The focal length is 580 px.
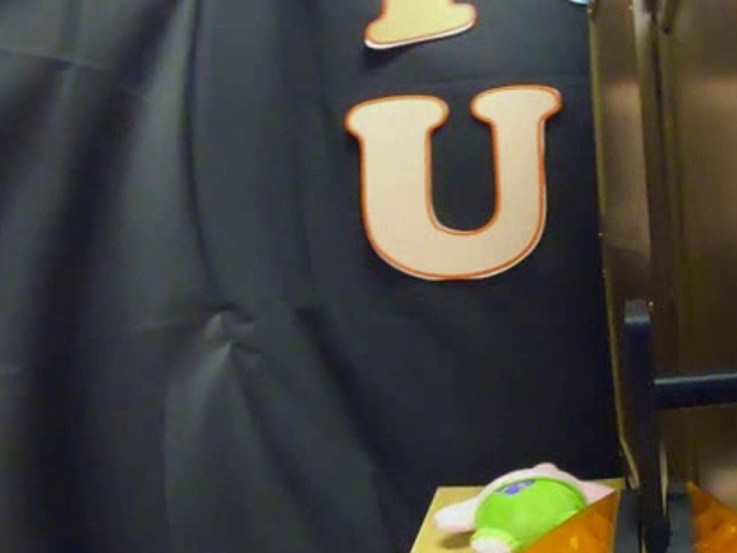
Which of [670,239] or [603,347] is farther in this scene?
[603,347]

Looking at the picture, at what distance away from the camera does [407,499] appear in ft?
3.252

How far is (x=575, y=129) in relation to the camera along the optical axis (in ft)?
2.499

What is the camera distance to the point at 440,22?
2.678 feet

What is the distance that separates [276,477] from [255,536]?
4.99 inches

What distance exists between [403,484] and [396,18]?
2.952 feet

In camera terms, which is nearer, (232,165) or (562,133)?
(562,133)

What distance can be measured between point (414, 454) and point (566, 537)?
0.901m

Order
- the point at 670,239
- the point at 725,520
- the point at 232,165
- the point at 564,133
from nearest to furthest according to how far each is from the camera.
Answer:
1. the point at 725,520
2. the point at 670,239
3. the point at 564,133
4. the point at 232,165

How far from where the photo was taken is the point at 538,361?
0.860 m

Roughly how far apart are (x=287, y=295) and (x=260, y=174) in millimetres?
231

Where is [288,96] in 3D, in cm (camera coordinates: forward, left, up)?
(96.3, 16.4, 34.2)

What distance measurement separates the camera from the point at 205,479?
828 millimetres

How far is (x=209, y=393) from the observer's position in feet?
2.897

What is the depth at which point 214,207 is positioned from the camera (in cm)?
94.2

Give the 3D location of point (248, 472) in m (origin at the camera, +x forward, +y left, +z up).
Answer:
(0.897, 0.235, -0.356)

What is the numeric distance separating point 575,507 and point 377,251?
0.529 meters

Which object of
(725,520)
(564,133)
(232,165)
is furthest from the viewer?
(232,165)

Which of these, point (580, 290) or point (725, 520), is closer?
point (725, 520)

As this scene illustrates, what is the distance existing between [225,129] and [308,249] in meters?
0.275

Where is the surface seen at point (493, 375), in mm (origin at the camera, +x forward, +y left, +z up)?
(887, -194, -181)

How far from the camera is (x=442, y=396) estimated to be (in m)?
0.923

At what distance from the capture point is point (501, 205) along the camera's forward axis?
815 millimetres
